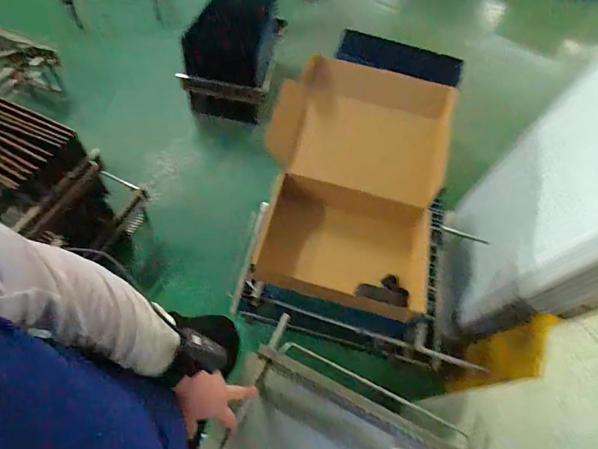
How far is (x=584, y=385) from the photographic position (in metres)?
0.550

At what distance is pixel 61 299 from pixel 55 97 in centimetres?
161.3

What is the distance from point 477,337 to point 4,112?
157.0 cm

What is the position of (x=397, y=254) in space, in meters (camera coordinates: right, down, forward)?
(0.237, 0.072, 0.927)

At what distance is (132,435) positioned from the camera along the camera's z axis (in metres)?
0.376

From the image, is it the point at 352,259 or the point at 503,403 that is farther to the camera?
the point at 352,259

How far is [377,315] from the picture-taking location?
88.9cm

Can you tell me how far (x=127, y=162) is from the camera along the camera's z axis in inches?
65.68

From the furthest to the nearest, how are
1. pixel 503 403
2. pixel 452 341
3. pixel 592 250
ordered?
pixel 452 341 → pixel 592 250 → pixel 503 403

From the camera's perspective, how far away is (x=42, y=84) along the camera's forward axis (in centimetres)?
147.6

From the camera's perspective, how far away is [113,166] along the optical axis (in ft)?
5.289

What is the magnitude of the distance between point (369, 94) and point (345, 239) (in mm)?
413

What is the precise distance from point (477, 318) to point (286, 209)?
2.524ft

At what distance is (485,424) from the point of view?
0.703m

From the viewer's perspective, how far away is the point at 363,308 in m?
0.885

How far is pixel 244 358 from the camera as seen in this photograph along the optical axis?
0.898 m

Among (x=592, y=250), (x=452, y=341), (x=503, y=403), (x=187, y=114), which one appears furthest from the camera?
(x=187, y=114)

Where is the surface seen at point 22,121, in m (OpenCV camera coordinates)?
(-0.732, -0.274, 0.929)

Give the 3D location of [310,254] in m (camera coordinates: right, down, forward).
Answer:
(0.027, 0.078, 0.963)

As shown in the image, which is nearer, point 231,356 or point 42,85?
point 231,356

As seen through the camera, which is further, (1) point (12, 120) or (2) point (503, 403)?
(1) point (12, 120)

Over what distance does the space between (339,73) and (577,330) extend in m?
0.734

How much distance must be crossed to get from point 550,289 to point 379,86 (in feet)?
2.247
